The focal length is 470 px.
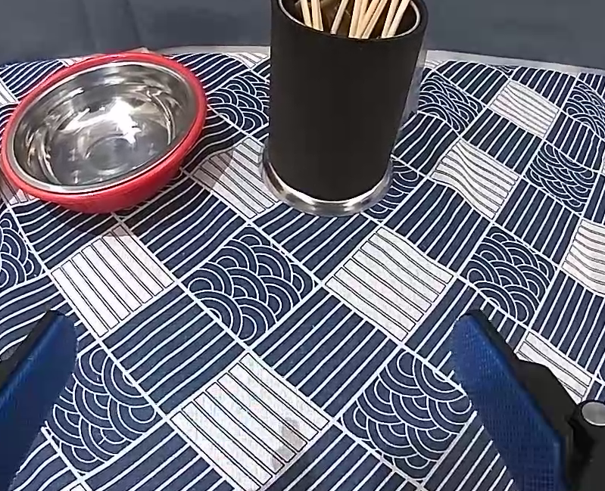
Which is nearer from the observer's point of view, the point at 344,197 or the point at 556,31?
the point at 344,197

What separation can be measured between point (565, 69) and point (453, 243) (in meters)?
0.359

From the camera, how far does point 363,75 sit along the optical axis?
0.277 meters

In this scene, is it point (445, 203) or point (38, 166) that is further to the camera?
point (445, 203)

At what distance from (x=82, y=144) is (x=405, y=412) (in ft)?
1.147

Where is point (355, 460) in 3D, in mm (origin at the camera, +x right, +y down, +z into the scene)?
(36, 140, 279)

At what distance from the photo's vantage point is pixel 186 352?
0.311 meters

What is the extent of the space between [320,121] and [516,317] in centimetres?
21.6

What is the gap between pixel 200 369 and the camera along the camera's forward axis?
0.305 metres

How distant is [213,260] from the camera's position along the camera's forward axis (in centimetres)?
35.3

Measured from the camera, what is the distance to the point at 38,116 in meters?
0.361

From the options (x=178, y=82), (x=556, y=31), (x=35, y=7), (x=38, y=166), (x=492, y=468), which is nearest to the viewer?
(x=492, y=468)

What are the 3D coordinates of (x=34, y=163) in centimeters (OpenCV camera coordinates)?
(-22.3, -6.4, 33.9)

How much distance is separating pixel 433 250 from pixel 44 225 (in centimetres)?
32.6

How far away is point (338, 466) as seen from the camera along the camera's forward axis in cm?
27.6

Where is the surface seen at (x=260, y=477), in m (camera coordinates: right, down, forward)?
(-0.023, 0.148, 0.269)

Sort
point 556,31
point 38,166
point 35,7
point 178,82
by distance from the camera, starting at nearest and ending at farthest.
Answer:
point 38,166 → point 178,82 → point 35,7 → point 556,31

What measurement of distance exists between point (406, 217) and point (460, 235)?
5.0 centimetres

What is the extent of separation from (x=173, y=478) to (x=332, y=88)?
0.887 ft

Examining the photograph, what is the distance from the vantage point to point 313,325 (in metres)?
0.330

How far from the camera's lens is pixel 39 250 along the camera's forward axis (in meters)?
0.340

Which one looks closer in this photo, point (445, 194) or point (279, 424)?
point (279, 424)

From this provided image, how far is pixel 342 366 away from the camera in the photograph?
12.41 inches
